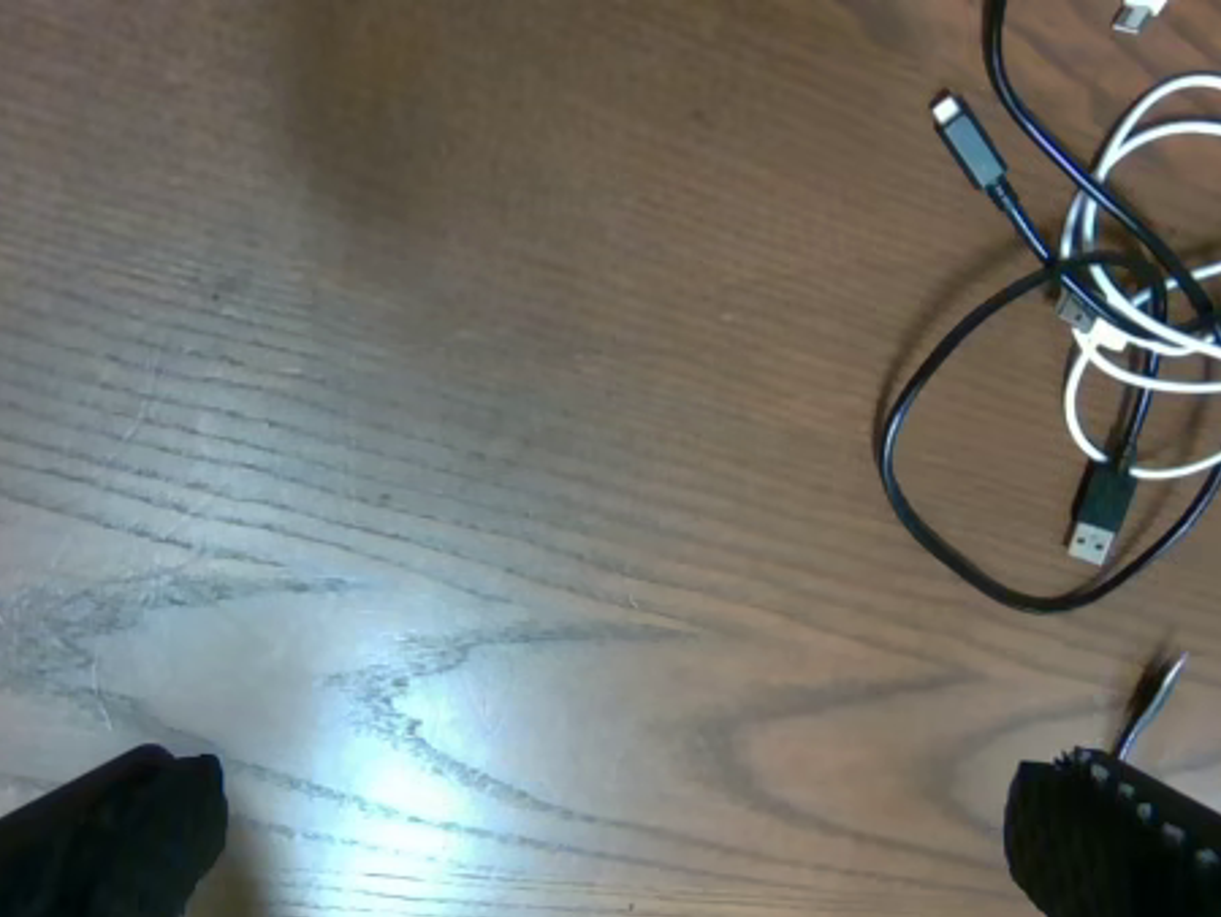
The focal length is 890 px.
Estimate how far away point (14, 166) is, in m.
0.199
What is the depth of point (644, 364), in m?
0.252
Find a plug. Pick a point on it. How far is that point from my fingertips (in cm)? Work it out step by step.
Where the fingertips would meet: at (612, 801), depth ≈ 9.5 cm
Plug: at (1108, 486), depth ≈ 30.2 cm
Forward = object depth - fingertip depth = 30.2 - 9.5 = 20.7 cm
Right of the fingertips ≈ 16.9 cm
Down from the fingertips ≈ -3.4 cm
Straight-line distance = √(forward² + right² + down²) = √(20.7² + 16.9² + (-3.4)²) = 26.9 cm
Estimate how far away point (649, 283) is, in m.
0.246
